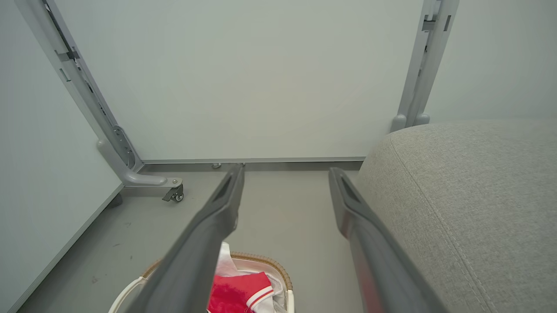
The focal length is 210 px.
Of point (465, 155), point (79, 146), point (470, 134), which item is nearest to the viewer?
point (465, 155)

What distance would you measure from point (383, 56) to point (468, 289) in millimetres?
556

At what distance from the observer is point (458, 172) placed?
11.03 inches

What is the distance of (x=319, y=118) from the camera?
0.69 meters

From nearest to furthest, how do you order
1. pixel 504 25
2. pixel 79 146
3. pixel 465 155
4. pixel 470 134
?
pixel 465 155, pixel 470 134, pixel 504 25, pixel 79 146

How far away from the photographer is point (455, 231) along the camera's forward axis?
9.09 inches

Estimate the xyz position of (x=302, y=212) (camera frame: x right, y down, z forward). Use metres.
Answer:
(0.078, 0.183, 0.679)

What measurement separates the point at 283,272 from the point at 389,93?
563mm

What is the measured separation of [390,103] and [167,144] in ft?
2.58

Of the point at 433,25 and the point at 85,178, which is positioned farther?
the point at 85,178

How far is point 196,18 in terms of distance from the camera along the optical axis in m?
0.55

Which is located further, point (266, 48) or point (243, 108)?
point (243, 108)

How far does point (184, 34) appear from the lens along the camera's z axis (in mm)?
576

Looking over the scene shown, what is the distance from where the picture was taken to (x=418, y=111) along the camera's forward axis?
2.113ft

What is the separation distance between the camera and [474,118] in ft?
2.09

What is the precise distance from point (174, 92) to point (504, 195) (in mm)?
784

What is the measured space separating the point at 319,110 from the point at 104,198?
0.75 m

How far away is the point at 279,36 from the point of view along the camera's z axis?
563mm

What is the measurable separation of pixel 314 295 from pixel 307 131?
469 mm

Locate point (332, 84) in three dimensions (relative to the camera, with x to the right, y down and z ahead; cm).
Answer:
(16.0, -21.0, 62.3)

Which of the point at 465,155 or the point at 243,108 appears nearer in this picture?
the point at 465,155

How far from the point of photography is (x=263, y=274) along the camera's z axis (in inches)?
16.04

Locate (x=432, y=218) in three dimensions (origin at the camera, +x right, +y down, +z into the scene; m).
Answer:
(0.190, 0.078, 0.257)
